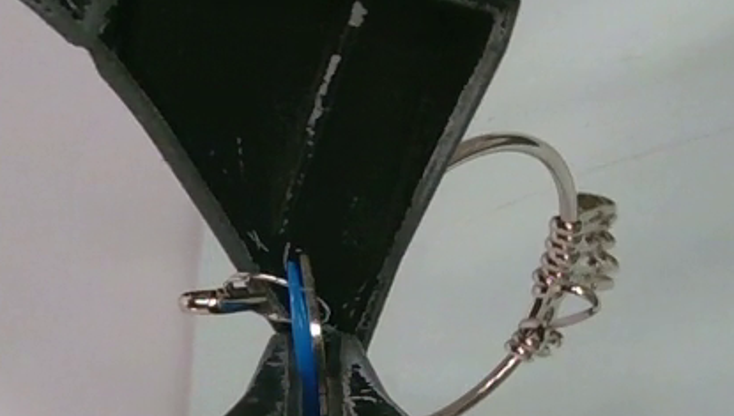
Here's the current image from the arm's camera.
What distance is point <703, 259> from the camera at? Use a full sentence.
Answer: The depth of point <703, 259> is 383 mm.
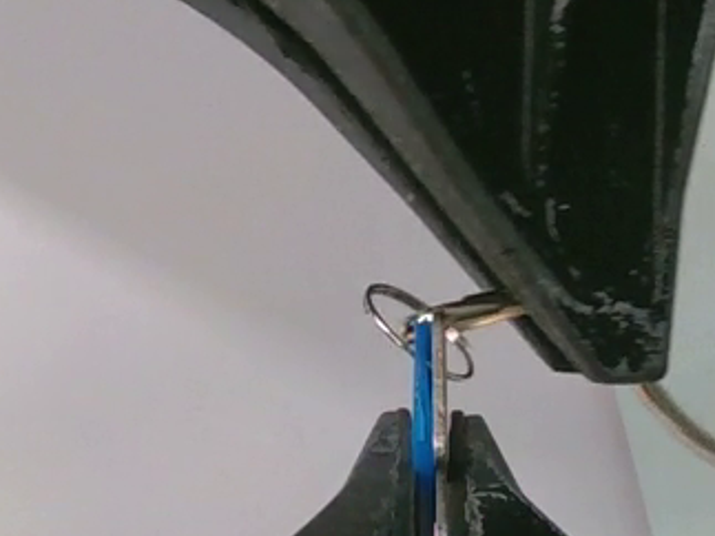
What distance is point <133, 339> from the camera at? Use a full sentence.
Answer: The depth of point <133, 339> is 706 mm.
